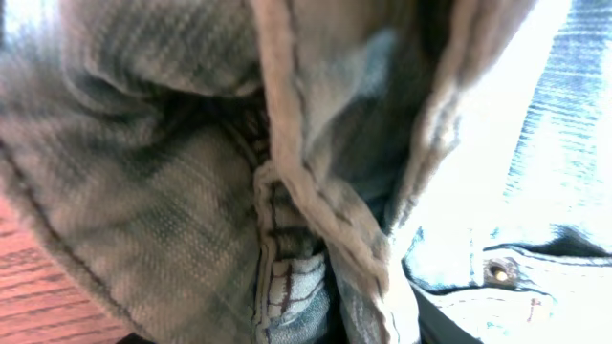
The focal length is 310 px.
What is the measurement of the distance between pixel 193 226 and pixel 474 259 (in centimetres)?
8.9

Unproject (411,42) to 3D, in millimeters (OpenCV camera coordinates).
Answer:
(24, -30, 71)

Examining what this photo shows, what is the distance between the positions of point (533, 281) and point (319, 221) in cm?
9.0

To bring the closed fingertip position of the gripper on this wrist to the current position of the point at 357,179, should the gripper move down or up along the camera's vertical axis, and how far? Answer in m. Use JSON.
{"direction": "up", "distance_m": 0.032}

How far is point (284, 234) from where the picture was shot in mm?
74

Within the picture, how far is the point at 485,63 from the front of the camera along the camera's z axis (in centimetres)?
6.8

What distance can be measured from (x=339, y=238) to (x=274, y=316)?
0.089 feet

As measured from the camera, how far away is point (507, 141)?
0.09 meters

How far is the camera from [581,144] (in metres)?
0.09

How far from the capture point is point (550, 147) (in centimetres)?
9.4

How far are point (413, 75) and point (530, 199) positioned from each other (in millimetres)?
62

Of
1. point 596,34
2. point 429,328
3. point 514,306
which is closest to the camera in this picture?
point 429,328

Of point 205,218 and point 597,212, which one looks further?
point 597,212

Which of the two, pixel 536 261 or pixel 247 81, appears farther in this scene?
pixel 536 261

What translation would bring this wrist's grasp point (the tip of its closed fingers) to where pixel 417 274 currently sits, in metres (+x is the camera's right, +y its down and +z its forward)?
(0.037, 0.000, 0.007)

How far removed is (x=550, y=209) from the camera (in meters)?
0.10

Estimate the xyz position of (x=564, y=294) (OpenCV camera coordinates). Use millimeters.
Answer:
(91, 43, 108)

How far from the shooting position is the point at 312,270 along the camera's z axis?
75 millimetres

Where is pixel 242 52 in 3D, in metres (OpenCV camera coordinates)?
(-0.014, -0.025, 0.065)

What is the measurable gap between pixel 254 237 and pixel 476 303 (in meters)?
0.08

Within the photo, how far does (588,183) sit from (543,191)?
0.01 m

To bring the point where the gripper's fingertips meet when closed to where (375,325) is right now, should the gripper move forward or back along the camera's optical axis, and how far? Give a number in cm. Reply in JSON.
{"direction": "back", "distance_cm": 2.5}

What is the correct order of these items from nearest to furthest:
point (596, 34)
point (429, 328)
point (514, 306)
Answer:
point (429, 328), point (596, 34), point (514, 306)

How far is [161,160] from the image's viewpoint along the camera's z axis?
0.254 feet

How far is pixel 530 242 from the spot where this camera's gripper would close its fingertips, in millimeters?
78

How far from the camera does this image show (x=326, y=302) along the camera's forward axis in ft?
0.26

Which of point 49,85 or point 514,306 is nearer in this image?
point 49,85
